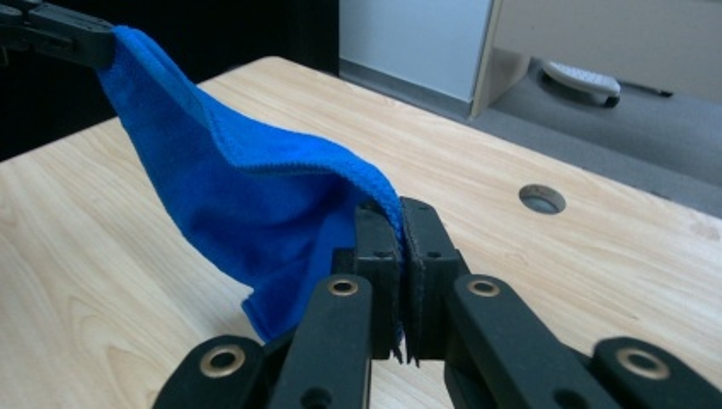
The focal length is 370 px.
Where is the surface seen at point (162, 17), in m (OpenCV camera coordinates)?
(-0.626, -0.589, 1.163)

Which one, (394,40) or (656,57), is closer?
(656,57)

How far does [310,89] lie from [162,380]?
466 millimetres

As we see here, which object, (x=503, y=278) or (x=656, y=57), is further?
(x=656, y=57)

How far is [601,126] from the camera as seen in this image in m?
1.595

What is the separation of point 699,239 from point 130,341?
0.531m

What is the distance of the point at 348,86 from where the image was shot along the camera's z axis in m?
0.615

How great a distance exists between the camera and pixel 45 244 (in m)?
0.367

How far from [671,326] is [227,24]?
4.833 feet

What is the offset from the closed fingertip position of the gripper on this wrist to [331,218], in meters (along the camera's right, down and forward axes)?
(-0.022, 0.000, 0.052)

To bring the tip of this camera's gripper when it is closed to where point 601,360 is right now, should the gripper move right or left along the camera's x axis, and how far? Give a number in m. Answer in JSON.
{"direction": "right", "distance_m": 0.027}

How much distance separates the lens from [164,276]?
33.7cm

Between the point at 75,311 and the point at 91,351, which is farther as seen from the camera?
the point at 75,311

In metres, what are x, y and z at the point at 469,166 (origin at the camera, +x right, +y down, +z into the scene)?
(0.134, -0.047, 0.455)

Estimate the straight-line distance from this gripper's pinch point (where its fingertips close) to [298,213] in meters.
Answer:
0.068

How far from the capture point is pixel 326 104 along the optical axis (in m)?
0.568

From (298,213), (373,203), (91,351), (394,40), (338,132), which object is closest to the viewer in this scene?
(373,203)

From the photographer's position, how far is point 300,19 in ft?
4.989

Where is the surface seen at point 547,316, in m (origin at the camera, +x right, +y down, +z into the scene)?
(0.156, 0.093, 0.306)

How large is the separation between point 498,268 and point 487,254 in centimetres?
1.7

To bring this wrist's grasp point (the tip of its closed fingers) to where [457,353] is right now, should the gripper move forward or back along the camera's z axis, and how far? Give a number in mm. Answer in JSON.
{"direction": "back", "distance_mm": 42}

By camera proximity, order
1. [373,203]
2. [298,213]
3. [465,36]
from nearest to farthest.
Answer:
[373,203] < [298,213] < [465,36]

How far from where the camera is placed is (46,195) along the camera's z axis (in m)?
0.420

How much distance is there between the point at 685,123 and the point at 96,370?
215.3cm

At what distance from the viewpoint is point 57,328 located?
0.301 metres

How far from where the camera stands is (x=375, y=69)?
1.833 meters

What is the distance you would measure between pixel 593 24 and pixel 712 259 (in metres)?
1.186
